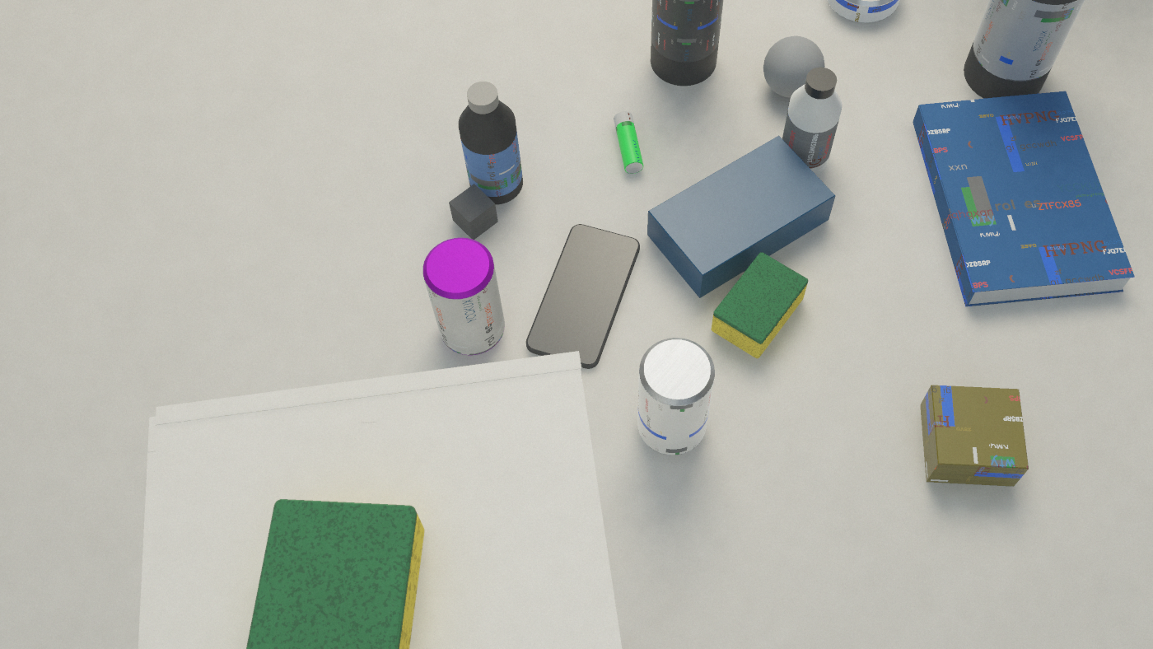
How far apart are the can near (x=674, y=395) and the box near (x=739, y=215) in real space, point to point? Reply in plain English. Answer: roughly 258 mm
How far apart are the point at (x=524, y=203) and the ball near (x=791, y=63) in real space, point to point? Reply in plain English. Answer: roughly 324 mm
How far apart are the point at (x=916, y=287) and the point at (x=1015, y=50) in real space, point to point? Reply in plain English. Answer: roughly 276 mm
How far apart are the point at (x=994, y=223) and the point at (x=706, y=414) in real space, point to point? Reply in plain English. Answer: roughly 379 mm
How far apart are the point at (x=609, y=505) and the point at (x=1011, y=476) in real space, point to point? Reply in plain English. Answer: roughly 367 mm
